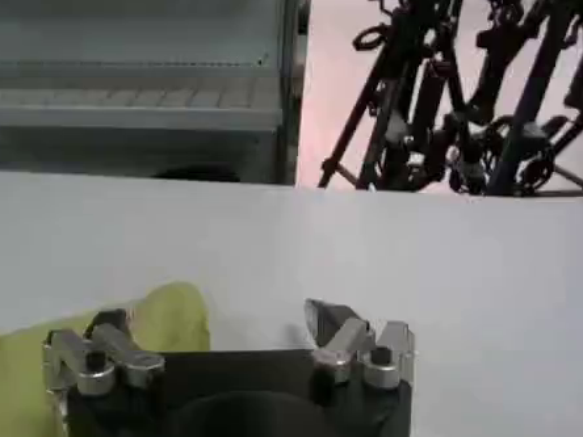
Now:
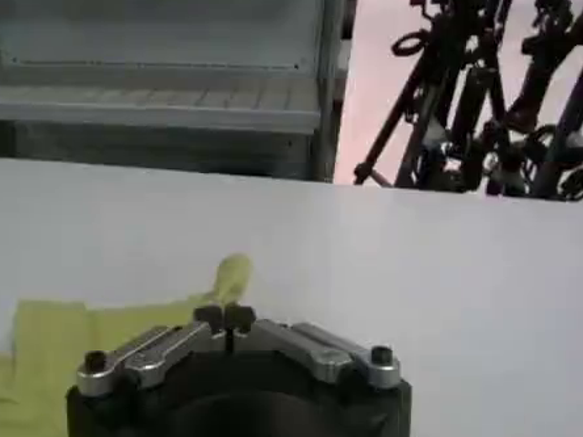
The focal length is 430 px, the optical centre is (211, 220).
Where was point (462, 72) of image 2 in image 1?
[420, 66]
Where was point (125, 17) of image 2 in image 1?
[83, 15]
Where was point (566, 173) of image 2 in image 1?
[524, 163]
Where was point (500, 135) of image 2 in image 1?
[460, 128]
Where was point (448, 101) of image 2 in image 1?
[408, 95]
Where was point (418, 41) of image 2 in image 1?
[378, 35]
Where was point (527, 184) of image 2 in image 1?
[487, 174]
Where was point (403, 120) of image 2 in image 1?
[367, 114]
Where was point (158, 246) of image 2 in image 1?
[94, 262]
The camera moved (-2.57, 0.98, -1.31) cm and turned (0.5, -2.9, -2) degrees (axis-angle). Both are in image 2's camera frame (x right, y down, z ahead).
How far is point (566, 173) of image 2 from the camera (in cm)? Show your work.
In image 1: (524, 163)
Lens distortion: too large to triangulate
Depth ≈ 85.6 cm
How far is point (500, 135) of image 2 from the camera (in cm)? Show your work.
In image 1: (460, 128)
Lens distortion: small
Corrected for the turn = (460, 128) rotated by (-0.5, 2.9, 2) degrees = (493, 138)
Shift in x = 493 - 500 = -7 px, too small to triangulate
Depth ≈ 83.3 cm
